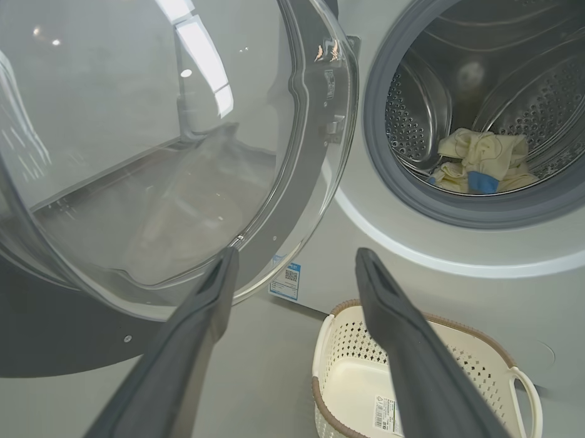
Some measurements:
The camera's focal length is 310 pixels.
please estimate depth for the surface at (214, 428)
[centimetres]

The distance between the camera and the surface at (214, 428) comes out to 50.5 cm.

How much distance lies between the surface at (508, 237) and the surface at (500, 158), point to point (centimetres)?

The direct distance between the surface at (508, 237) and the surface at (500, 158) works out to 15.0 cm.

quick q: the surface at (500, 158) under 100 cm from the cam? Write 1 for yes and 0 for no.

1

Is the surface at (336, 420) or the surface at (576, 343) the nearer one?

Of the two, the surface at (336, 420) and the surface at (576, 343), the one nearest the camera is the surface at (336, 420).

From this vantage point, how far off is the surface at (473, 73) (centimetres)?

From where the picture was taken, the surface at (473, 73) is about 60.4 cm away.

How far from the camera would you say the surface at (508, 237) is (centimetres)?

Seen from the camera, the surface at (508, 237) lies at a depth of 43.8 cm.

